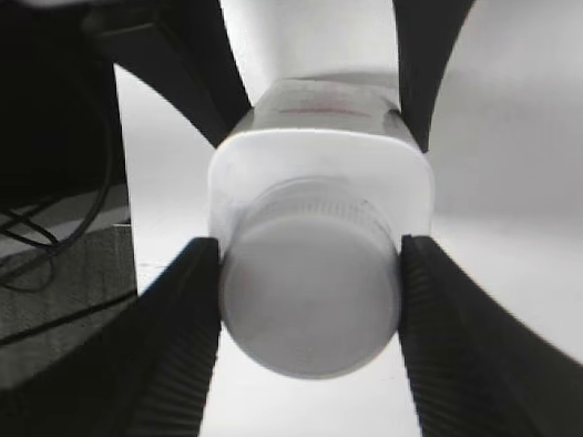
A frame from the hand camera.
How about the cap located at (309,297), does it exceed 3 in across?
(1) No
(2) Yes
(1)
